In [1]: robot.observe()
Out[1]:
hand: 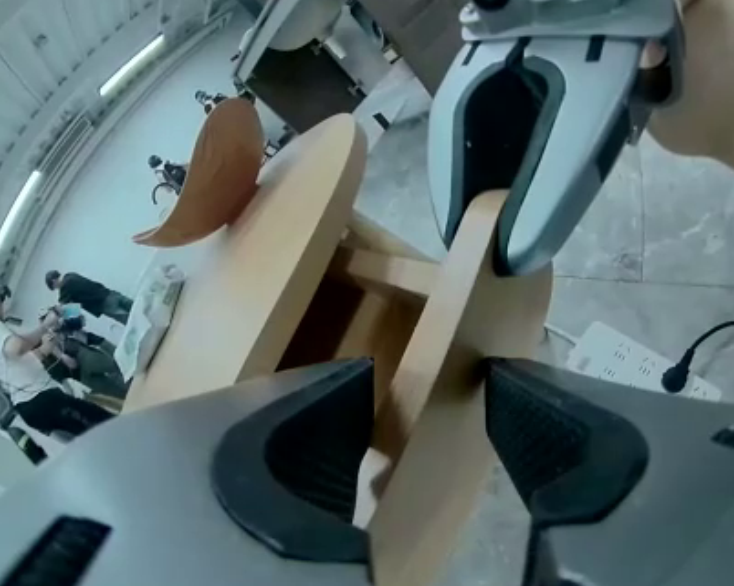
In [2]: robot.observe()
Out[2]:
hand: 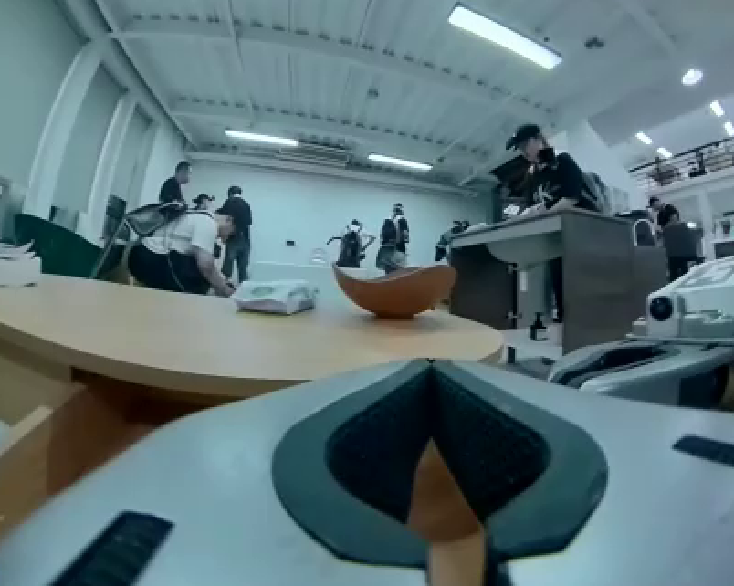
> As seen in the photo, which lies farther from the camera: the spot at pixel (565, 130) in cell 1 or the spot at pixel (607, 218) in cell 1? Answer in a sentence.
The spot at pixel (607, 218) in cell 1 is the more distant one.
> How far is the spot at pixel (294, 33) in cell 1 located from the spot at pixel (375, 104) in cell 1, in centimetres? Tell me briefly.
Roughly 48.9 cm.
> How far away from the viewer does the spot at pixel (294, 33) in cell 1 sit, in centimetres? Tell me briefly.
Looks like 68.4 cm.
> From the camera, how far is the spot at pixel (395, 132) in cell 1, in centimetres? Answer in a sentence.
Its depth is about 131.0 cm.
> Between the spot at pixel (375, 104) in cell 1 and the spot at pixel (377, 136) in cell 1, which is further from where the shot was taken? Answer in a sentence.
I'd go with the spot at pixel (377, 136) in cell 1.
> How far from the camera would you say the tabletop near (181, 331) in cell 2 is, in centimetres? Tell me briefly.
Looks like 31.5 cm.
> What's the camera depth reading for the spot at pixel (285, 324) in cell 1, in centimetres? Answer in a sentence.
I'd estimate 13.0 cm.
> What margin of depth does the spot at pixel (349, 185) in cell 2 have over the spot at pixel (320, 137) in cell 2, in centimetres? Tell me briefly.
by 70.9 cm
